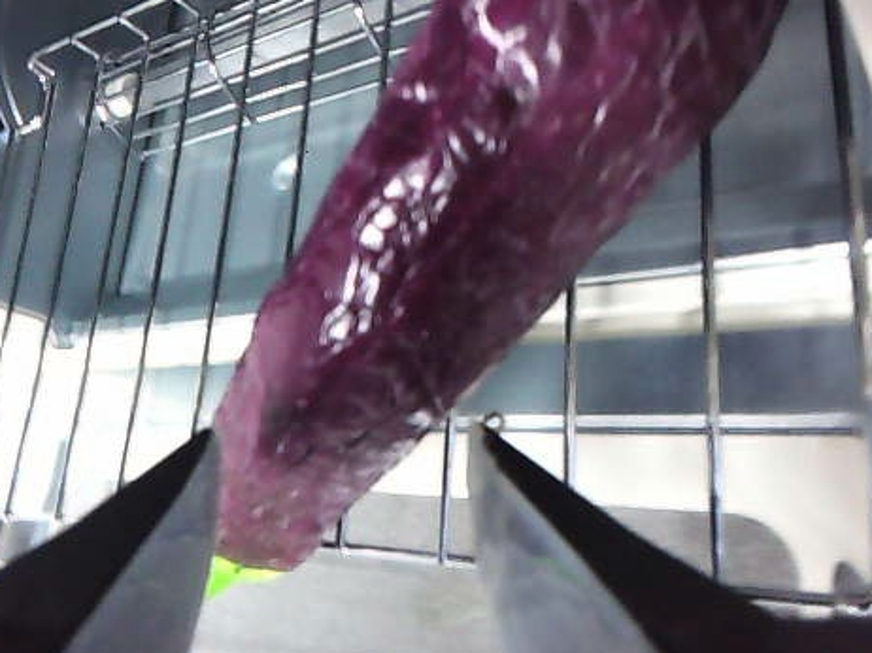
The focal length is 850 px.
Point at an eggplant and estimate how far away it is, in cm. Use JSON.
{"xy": [525, 155], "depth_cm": 11.1}
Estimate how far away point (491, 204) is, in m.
0.115
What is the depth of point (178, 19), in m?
0.342
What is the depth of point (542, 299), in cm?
13.0
